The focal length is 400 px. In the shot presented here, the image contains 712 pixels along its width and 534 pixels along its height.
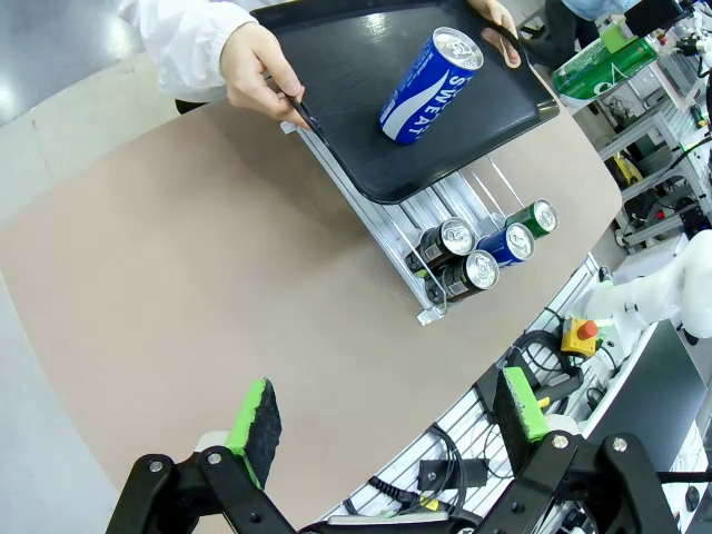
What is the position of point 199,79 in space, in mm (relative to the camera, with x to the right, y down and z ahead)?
(-173, -215, 392)

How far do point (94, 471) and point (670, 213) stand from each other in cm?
310.8

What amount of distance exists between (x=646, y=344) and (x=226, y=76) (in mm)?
1124

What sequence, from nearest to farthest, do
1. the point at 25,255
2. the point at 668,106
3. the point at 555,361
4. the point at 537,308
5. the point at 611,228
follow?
the point at 25,255, the point at 537,308, the point at 555,361, the point at 668,106, the point at 611,228

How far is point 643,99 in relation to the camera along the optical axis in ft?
7.642

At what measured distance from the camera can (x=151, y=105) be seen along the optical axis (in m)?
1.449

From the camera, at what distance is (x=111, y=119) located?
1373 mm

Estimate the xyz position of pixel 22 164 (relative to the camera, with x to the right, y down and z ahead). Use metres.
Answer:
(-1.357, -0.441, 1.198)

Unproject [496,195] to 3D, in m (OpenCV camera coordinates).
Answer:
(0.263, -0.142, 0.707)

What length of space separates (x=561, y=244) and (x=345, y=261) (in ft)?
1.502

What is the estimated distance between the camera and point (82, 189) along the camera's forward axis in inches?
18.82

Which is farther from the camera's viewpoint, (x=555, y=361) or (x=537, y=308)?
(x=555, y=361)

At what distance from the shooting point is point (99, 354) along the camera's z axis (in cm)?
43.9

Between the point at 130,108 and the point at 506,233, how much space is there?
1591 mm

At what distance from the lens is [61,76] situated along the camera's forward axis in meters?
1.330

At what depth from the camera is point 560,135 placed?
0.836 m

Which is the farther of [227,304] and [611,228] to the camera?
[611,228]

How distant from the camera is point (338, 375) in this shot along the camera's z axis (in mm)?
533

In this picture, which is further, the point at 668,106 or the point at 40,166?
the point at 668,106

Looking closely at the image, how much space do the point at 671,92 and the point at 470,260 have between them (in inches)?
68.75

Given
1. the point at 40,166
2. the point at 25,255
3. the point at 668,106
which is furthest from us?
the point at 668,106

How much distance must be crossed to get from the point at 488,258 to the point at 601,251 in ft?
6.630

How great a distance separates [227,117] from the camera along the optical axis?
57.4cm
